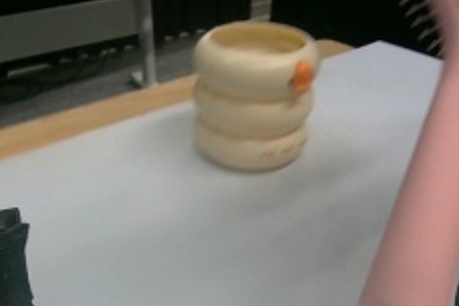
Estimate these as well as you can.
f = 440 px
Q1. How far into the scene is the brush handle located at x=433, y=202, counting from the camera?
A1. About 161 millimeters.

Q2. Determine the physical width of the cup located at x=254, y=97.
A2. About 97 millimeters.

